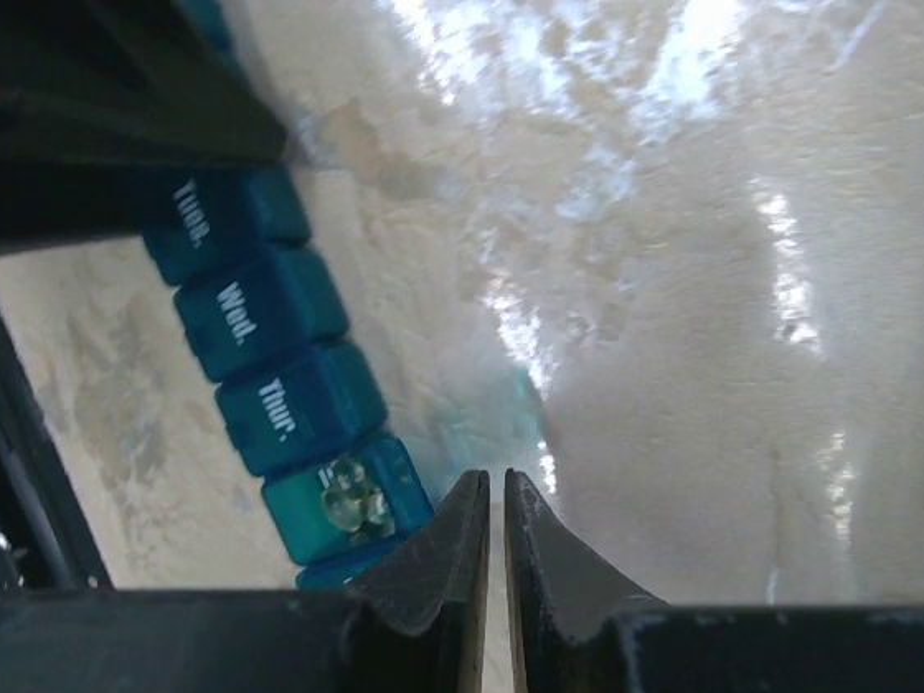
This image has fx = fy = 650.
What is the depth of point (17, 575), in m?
0.251
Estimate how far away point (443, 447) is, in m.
0.190
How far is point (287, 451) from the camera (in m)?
0.177
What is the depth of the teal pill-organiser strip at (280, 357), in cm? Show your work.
True span ≈ 3.9 cm
Edges: (219, 385), (348, 328)
Apparent span = √((348 − 219)² + (385 − 328)²) = 141 px
Depth = focal length × true span / apparent span = 650 × 3.9 / 141 = 18.0 cm
